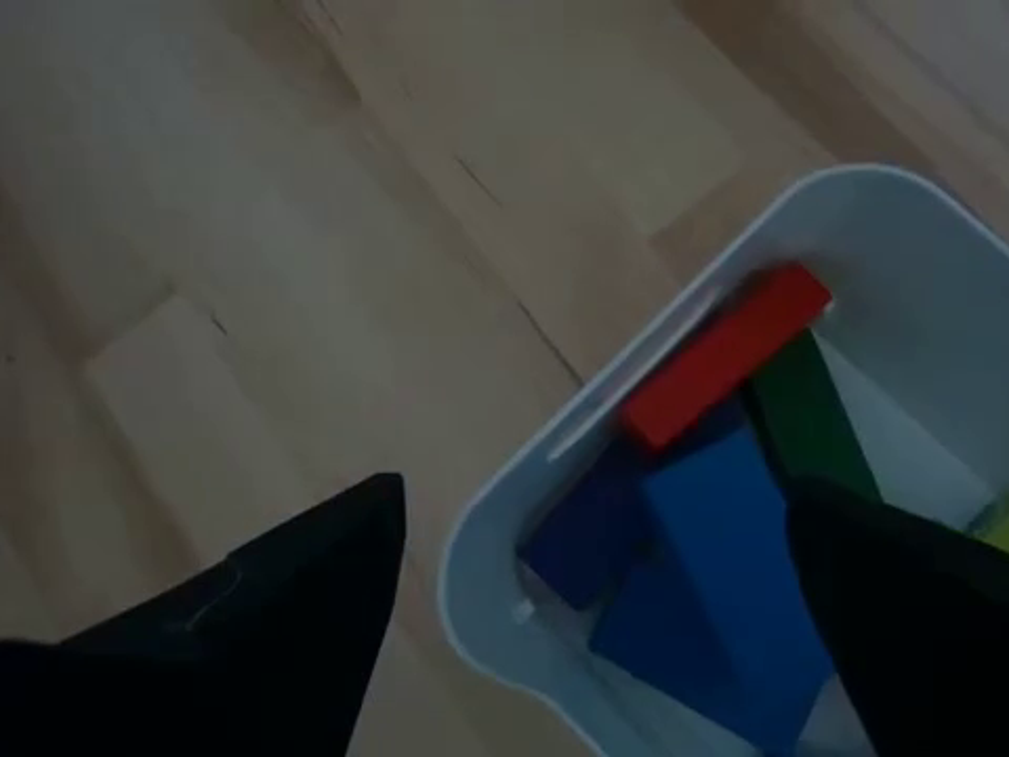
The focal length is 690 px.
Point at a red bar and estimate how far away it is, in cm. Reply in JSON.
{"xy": [724, 352], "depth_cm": 17.2}
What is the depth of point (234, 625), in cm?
6.0
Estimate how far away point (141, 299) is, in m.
0.24
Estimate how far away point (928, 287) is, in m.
0.17
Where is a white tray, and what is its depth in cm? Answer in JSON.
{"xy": [486, 505], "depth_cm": 14.1}
